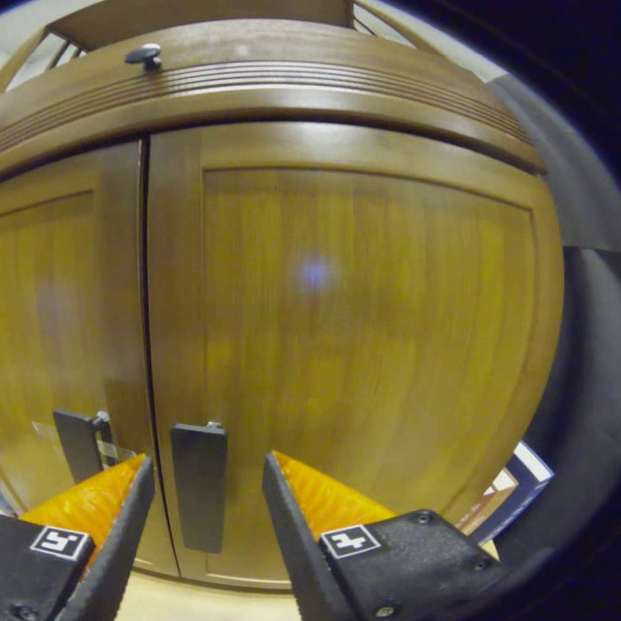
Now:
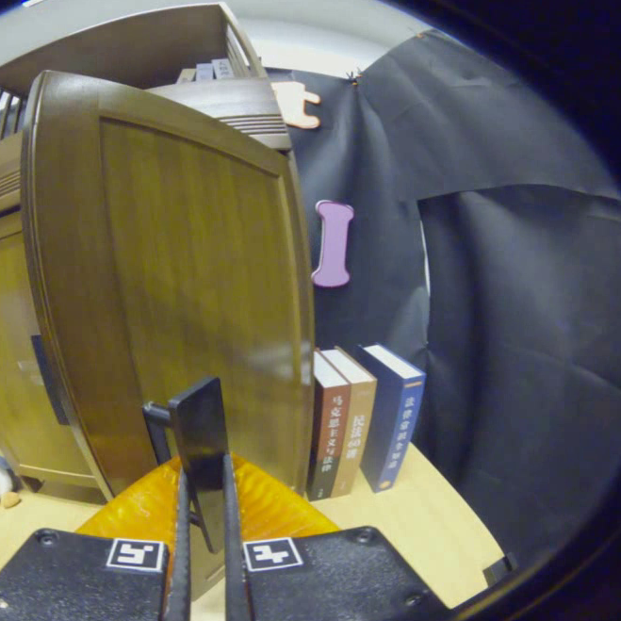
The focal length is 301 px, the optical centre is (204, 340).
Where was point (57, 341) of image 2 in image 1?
moved
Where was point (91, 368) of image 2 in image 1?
moved
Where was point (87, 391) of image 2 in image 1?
moved
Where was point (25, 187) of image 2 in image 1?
moved
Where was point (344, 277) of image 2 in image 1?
hidden
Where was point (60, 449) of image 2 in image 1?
hidden
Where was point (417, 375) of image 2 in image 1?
[547, 477]
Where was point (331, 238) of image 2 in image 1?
hidden
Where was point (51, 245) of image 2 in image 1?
moved
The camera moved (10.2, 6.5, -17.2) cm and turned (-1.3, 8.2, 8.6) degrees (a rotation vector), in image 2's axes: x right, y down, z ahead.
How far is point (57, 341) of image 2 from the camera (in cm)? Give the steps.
Match in image 1: it moved, so can't triangulate
Depth ≈ 12.4 cm
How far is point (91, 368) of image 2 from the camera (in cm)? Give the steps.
Match in image 1: it moved, so can't triangulate
Depth ≈ 13.8 cm
